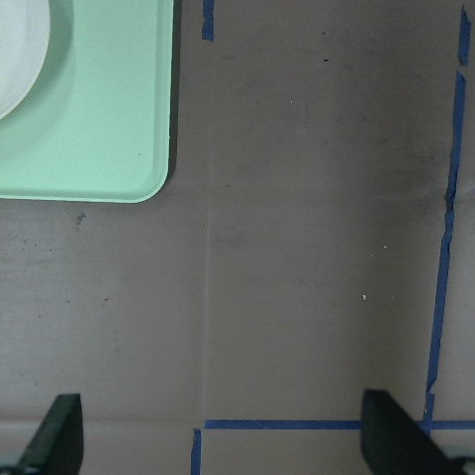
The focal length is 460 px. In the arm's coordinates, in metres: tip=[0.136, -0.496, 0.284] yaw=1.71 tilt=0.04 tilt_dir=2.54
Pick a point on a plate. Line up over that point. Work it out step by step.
Plate: pixel (17, 25)
Where the gripper would land: (192, 276)
Gap right in the image ≈ -0.151 m
Gap up in the image ≈ 0.230 m
Image right, in the arm's axes = (cos(yaw), sin(yaw)) = (cos(1.71), sin(1.71)) = (-0.139, 0.990)
Image up, in the arm's axes = (-sin(yaw), cos(yaw)) = (-0.990, -0.139)
Move = gap right × image right + gap up × image up = -0.151 × (-0.139, 0.990) + 0.230 × (-0.990, -0.139) = (-0.207, -0.181) m
Goal = tip + move = (0.136, -0.496) + (-0.207, -0.181) = (-0.071, -0.677) m
Length of the move = √((-0.207)² + (-0.181)²) = 0.275 m
Lined up to begin with (within 0.02 m)? 0.275 ≥ 0.02, so no
